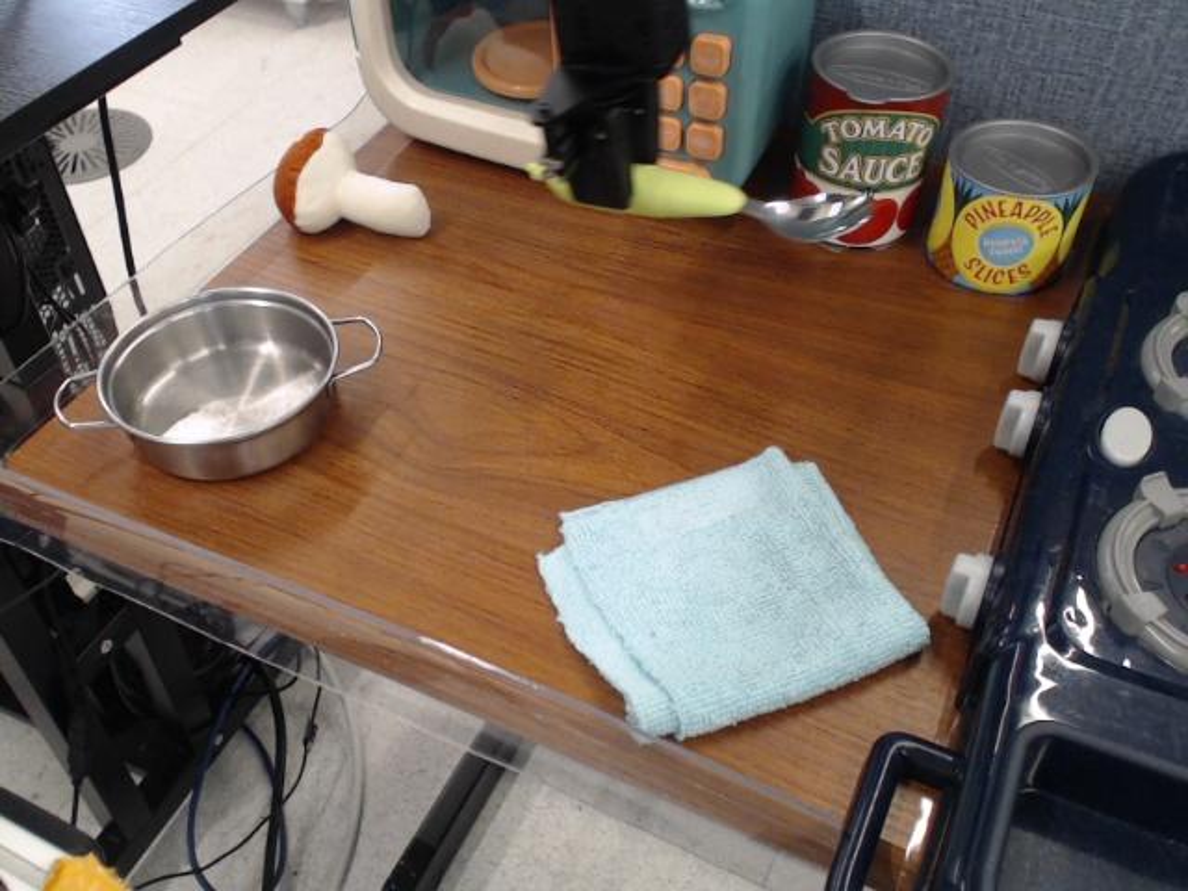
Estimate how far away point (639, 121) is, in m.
0.488
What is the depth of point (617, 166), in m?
0.459
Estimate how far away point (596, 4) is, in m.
0.418
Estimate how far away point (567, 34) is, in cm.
43.4
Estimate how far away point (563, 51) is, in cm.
44.0
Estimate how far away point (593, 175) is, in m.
0.477
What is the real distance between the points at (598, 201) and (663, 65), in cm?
7.4
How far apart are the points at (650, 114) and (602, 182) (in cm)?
3.7
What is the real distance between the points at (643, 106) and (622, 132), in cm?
3.3
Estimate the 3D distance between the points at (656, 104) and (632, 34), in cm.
6.1
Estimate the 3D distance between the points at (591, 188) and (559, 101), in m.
0.060
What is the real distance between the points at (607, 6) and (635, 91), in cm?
6.3
